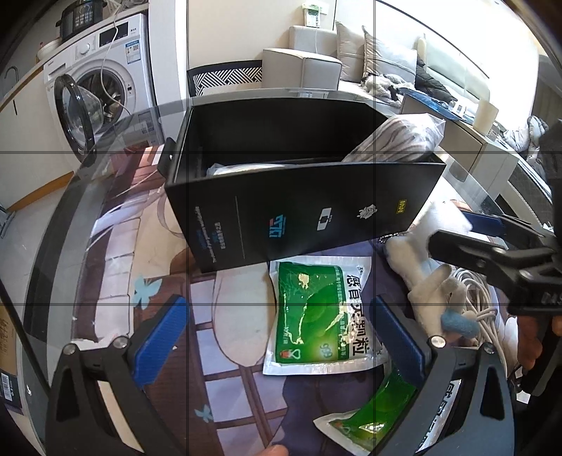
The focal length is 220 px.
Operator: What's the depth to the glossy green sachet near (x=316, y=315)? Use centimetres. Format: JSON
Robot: {"result_cm": 11.2}
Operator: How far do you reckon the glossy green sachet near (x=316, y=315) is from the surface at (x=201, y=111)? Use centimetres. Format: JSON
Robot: {"result_cm": 18.0}
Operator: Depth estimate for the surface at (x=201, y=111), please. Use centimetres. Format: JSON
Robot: {"result_cm": 15.6}
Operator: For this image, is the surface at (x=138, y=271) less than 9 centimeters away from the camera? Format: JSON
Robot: {"result": false}
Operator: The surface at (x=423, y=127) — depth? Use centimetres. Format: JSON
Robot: {"result_cm": 10.2}
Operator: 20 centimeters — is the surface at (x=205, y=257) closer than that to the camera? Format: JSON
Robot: {"result": true}
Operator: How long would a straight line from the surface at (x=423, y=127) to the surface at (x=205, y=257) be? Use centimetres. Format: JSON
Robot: {"result_cm": 16.1}
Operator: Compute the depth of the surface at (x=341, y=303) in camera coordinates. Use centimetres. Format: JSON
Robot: {"result_cm": 11.4}
